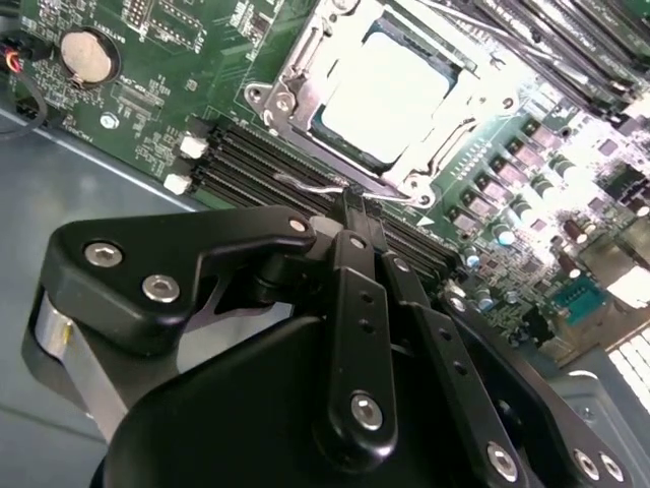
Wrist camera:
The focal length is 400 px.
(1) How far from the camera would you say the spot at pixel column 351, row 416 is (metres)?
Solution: Maybe 0.061 metres.
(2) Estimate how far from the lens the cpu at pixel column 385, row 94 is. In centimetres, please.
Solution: The cpu at pixel column 385, row 94 sits about 16.6 centimetres away.
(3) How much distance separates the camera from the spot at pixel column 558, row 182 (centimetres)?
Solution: Depth: 19.1 centimetres.
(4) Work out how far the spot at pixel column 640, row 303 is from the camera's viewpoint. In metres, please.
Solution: About 0.192 metres.
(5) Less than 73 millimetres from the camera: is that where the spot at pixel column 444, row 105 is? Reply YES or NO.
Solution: NO
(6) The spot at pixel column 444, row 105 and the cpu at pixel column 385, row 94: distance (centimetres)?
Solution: About 2.6 centimetres, straight-line.
